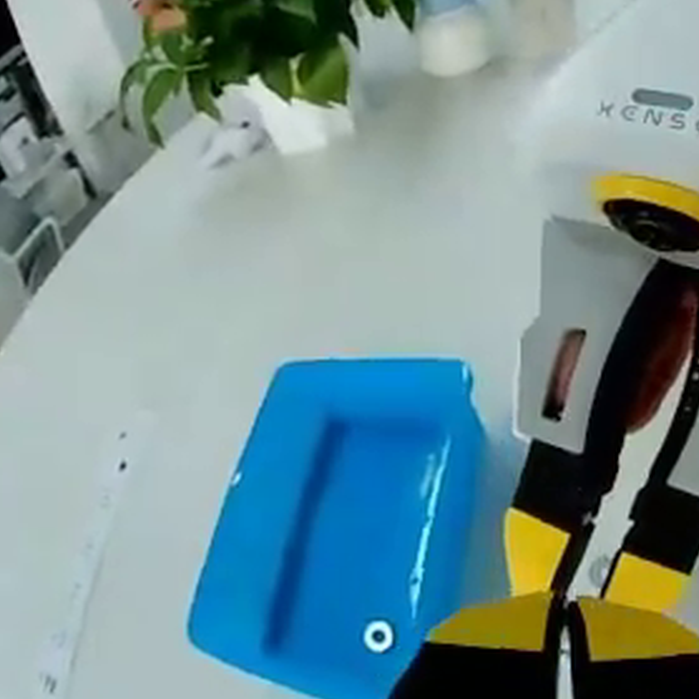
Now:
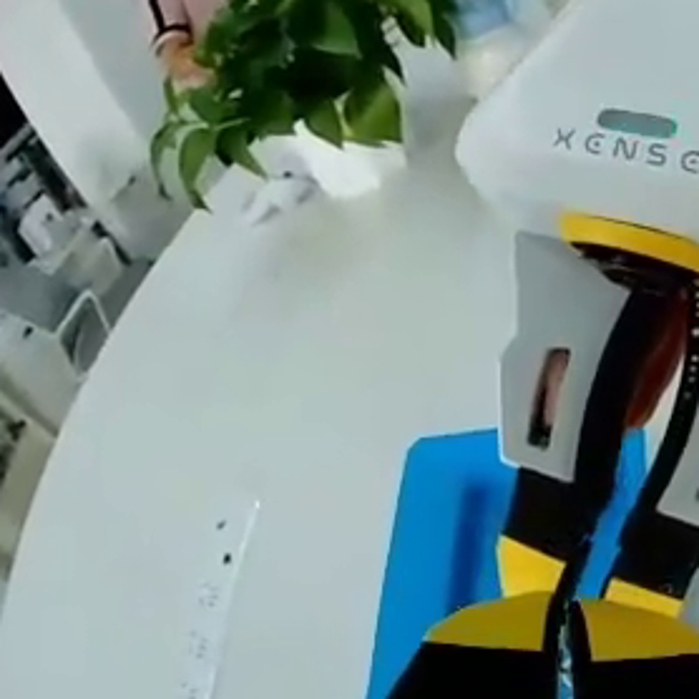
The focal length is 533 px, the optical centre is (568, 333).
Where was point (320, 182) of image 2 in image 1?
[272, 135]
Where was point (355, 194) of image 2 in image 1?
[303, 150]
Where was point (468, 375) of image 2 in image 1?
[357, 322]
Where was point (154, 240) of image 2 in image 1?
[119, 175]
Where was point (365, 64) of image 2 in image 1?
[321, 28]
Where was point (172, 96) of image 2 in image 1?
[149, 36]
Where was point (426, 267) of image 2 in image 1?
[345, 223]
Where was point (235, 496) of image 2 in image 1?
[140, 412]
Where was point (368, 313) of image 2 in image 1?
[286, 258]
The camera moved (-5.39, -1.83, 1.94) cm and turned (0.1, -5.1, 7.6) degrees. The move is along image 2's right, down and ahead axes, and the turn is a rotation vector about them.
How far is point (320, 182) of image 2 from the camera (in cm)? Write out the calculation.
In image 1: (272, 135)
Lens distortion: too large to triangulate
Depth: about 61.3 cm
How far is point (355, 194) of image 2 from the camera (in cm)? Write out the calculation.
In image 1: (303, 150)
Lens distortion: too large to triangulate
Depth: about 60.6 cm
